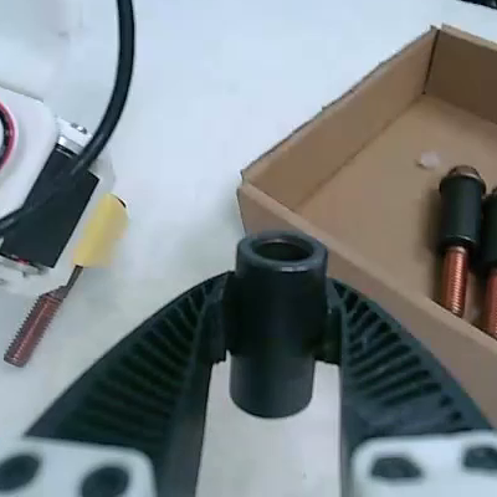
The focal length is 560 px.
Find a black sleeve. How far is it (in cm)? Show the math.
Position in the image: (277, 322)
Edge pixels: (280, 231), (285, 416)
Span in the image = sqrt((285 - 280)**2 + (416 - 231)**2) = 185 px
True span ~ 4.1 cm
Distance = focal length * true span / span in the image = 560 * 4.1 / 185 = 12.4 cm
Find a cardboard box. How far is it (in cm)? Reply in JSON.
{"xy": [332, 148], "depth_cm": 28.2}
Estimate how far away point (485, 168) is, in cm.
29.7
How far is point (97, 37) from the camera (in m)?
0.41
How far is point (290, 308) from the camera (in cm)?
11.4
